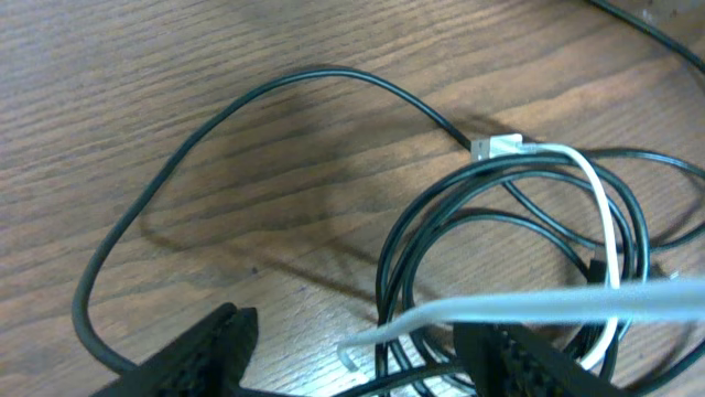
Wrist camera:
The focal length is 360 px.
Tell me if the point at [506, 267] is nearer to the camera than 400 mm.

Yes.

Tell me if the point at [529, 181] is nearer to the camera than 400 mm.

Yes.

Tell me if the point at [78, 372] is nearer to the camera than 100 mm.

No.

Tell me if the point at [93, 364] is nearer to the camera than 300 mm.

Yes.

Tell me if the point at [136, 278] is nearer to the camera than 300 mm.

Yes.

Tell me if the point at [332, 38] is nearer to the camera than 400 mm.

Yes.

